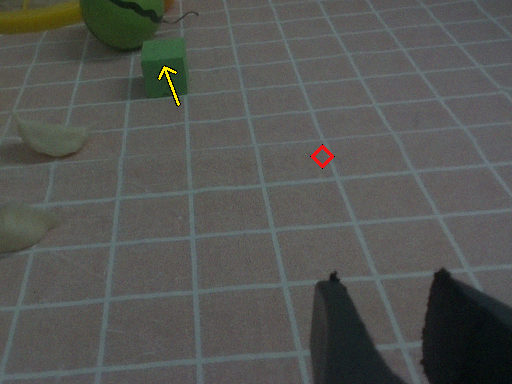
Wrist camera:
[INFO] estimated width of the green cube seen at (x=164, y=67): 36 mm
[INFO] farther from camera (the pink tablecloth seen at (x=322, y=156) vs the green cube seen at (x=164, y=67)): The green cube
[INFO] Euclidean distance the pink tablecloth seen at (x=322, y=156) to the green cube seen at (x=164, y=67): 146 mm
